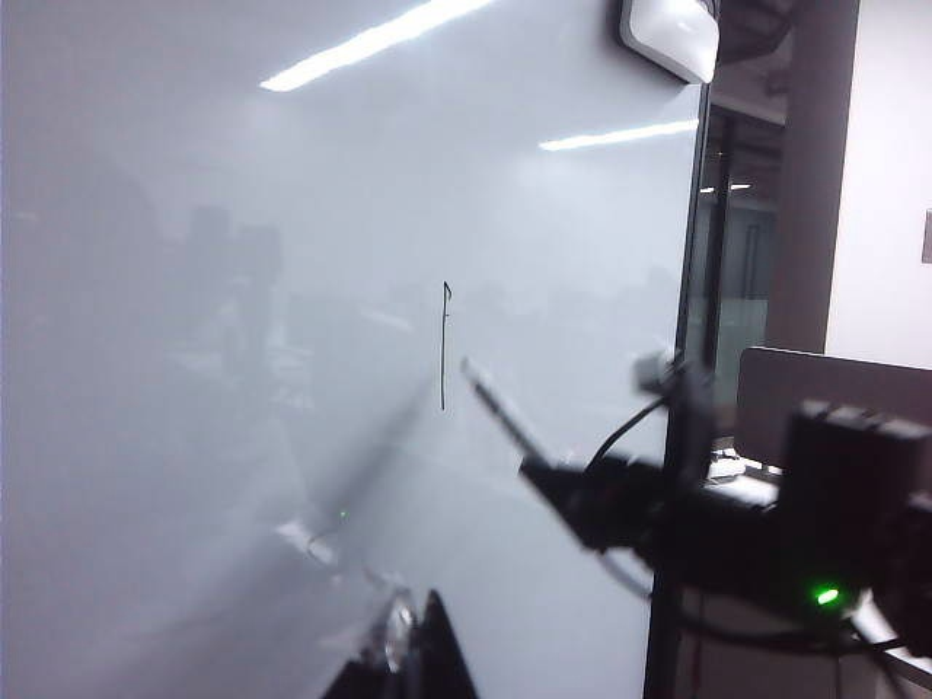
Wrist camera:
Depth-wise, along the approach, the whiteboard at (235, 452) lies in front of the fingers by two hundred sixty-seven millimetres.
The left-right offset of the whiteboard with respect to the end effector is one hundred forty-six millimetres left.
